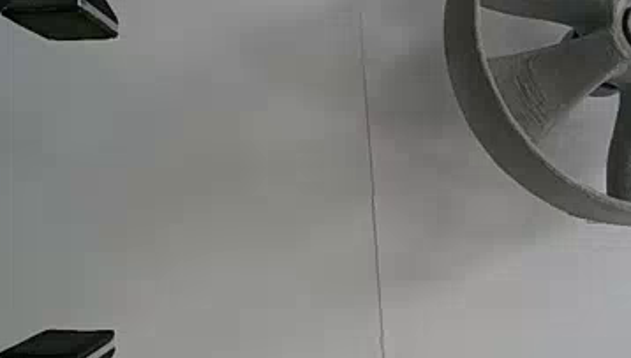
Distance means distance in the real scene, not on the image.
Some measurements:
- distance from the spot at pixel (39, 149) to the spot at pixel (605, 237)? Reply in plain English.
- Approximately 59.4 cm.
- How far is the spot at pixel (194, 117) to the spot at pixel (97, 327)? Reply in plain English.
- Looks like 24.0 cm.
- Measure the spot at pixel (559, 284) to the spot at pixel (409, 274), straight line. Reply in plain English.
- It's about 14.5 cm.
